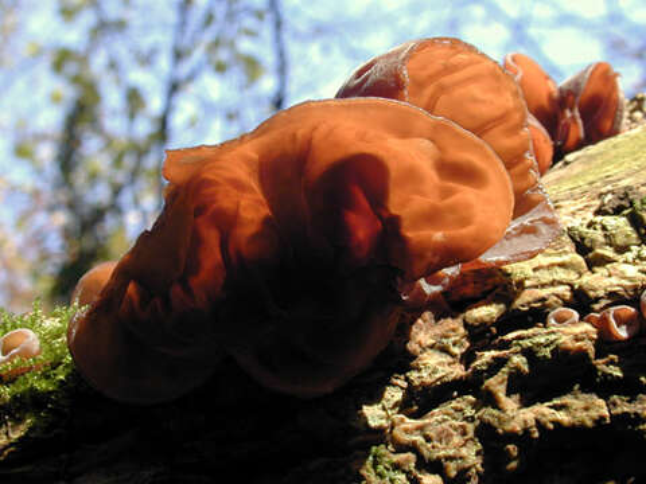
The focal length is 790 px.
Q: How much jaw opening does the small fungus on bark at [477, 113] require?
[1] 1 cm [2] 4 cm [3] 2 cm
A: 2
Q: How far is the fungus cap at [291, 248] located from the small fungus on bark at [477, 113]?
[1] 4 cm [2] 1 cm [3] 2 cm [4] 8 cm
A: 1
Q: How much does the fungus cap at [291, 248] measure along its longest side?
[1] 14 cm [2] 7 cm
A: 2
Q: Along the viewing direction, how far away is the fungus cap at [291, 248]?
[1] 12 cm [2] 3 cm [3] 6 cm
A: 1
Q: I want to know how far the small fungus on bark at [477, 113] is from the camera.
[1] 14 cm [2] 27 cm
A: 1
